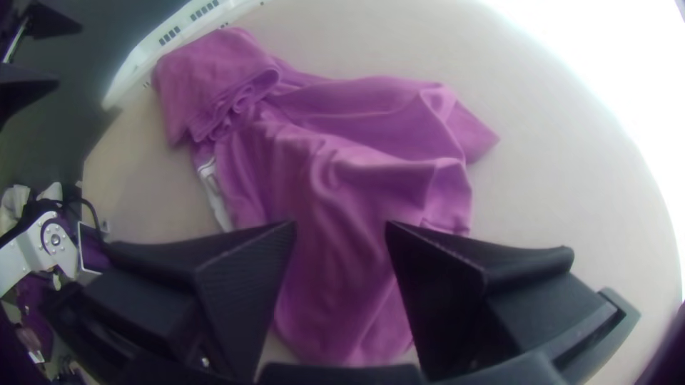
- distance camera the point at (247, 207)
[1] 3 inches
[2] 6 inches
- 2
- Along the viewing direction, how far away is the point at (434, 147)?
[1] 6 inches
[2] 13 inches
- 1
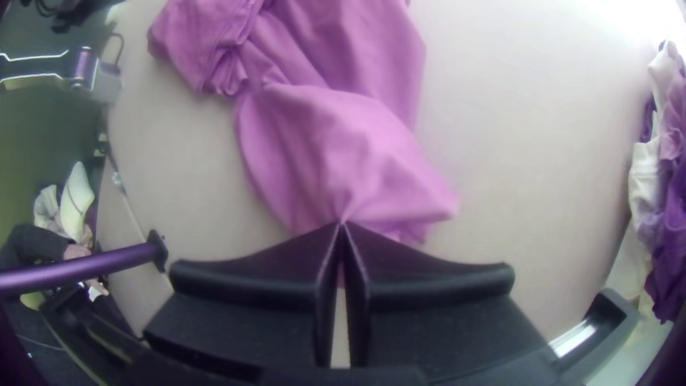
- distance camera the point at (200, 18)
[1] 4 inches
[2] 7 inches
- 2
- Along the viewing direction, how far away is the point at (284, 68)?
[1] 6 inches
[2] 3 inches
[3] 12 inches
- 1
